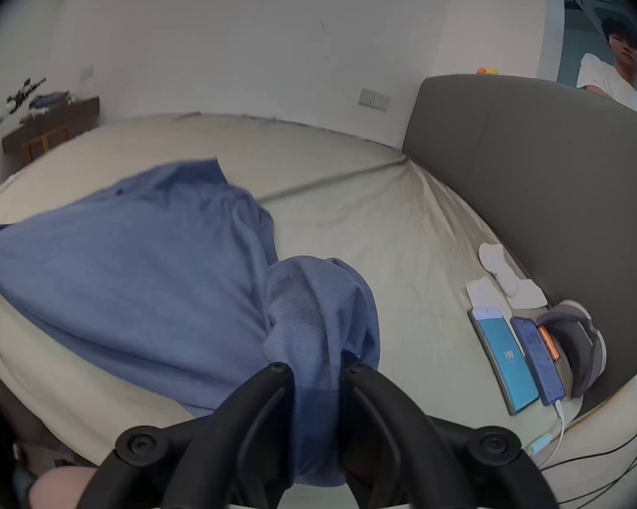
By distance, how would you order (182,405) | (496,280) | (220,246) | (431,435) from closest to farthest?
(431,435)
(182,405)
(220,246)
(496,280)

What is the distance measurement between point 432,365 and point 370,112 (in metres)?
1.358

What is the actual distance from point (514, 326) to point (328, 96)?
1.345 meters

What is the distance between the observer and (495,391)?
0.174m

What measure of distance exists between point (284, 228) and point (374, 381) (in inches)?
9.60

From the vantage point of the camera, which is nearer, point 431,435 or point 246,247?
point 431,435

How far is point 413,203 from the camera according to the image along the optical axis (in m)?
0.485

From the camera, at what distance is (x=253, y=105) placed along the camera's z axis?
3.743ft

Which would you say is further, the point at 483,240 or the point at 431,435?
the point at 483,240

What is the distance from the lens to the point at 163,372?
133 mm

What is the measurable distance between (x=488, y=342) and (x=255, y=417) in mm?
294

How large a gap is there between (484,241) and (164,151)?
80.6cm

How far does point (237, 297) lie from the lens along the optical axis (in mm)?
193

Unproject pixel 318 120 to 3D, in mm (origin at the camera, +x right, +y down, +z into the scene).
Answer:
(-1, -790, 1202)

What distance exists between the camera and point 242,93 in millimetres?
1089

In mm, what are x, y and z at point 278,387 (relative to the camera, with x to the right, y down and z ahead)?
(-15, 50, 75)

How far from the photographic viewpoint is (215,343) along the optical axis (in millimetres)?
159

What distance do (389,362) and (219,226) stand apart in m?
0.239

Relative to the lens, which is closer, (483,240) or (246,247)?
(246,247)

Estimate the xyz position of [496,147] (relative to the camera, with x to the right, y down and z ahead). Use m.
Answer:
(0.561, -0.343, 0.529)

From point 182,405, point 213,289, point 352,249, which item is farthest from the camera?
point 352,249

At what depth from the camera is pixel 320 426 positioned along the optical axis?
0.258 feet

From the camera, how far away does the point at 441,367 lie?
19.1 centimetres
